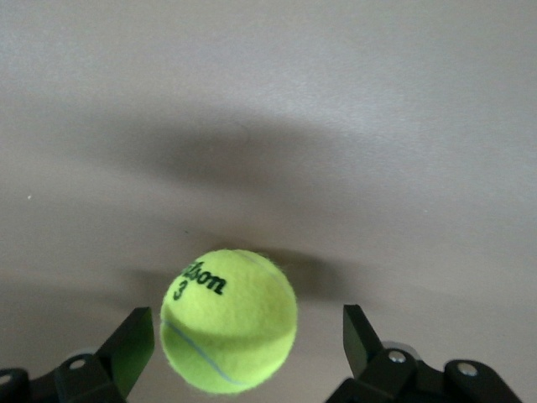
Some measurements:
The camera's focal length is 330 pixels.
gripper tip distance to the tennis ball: 3 cm.
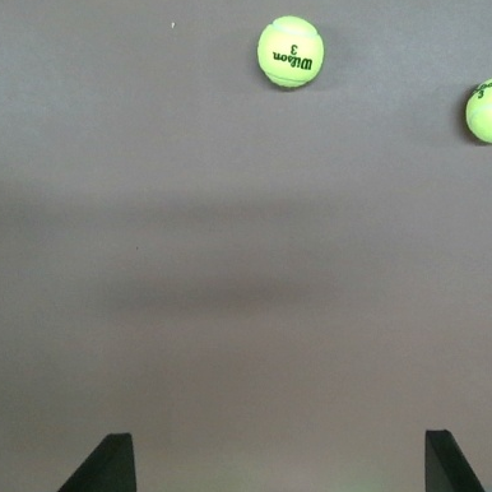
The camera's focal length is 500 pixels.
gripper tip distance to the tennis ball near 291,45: 42 cm.
